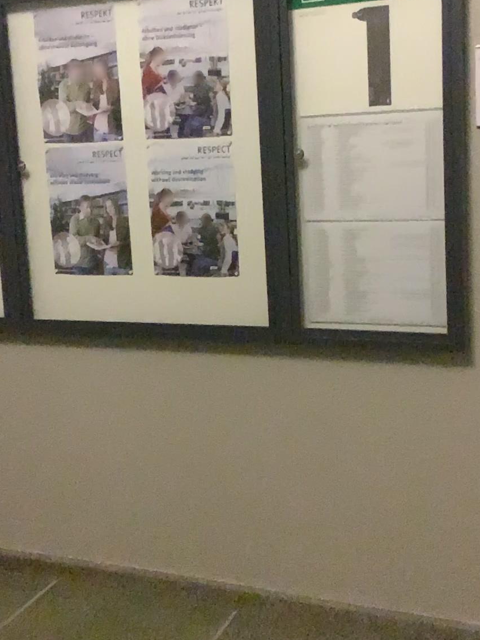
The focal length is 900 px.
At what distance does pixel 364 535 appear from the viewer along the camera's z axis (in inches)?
110

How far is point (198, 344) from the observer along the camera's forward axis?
2.87 metres

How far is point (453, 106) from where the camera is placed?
2.38 metres

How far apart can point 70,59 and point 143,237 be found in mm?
614

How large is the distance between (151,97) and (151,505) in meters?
1.34

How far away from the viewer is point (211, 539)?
3011 mm

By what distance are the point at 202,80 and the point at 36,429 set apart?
1358mm

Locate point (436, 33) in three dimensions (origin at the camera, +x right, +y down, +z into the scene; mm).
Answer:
(530, -771, 2370)

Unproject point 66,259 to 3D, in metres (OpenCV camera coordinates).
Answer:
(-0.57, -0.20, 2.99)

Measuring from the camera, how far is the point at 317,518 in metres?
2.84

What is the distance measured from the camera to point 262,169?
260cm

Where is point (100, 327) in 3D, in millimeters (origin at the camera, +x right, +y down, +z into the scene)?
(-459, 22, 2999)

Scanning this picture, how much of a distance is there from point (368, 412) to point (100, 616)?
107cm

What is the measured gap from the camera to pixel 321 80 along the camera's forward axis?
2532mm

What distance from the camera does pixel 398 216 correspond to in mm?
2532

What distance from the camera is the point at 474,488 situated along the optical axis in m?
2.61
